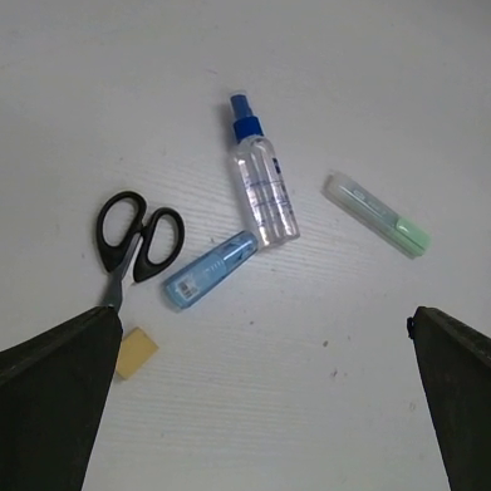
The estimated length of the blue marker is 85 millimetres.
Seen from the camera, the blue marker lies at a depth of 368 millimetres.
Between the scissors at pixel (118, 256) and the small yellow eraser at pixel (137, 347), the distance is 66 millimetres.
